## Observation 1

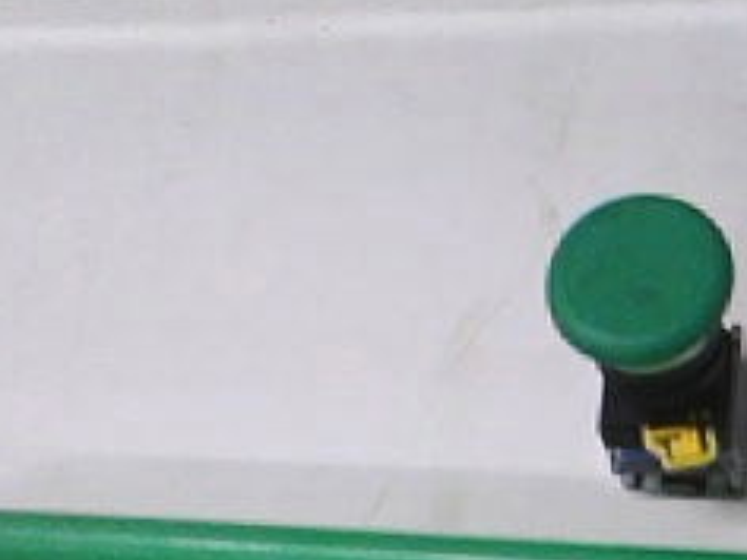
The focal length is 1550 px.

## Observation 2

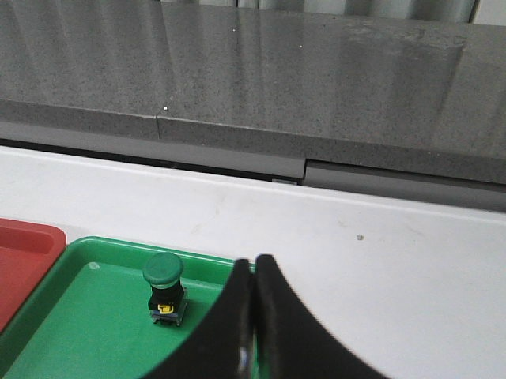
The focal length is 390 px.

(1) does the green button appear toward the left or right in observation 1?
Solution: right
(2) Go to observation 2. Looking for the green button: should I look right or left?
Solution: left
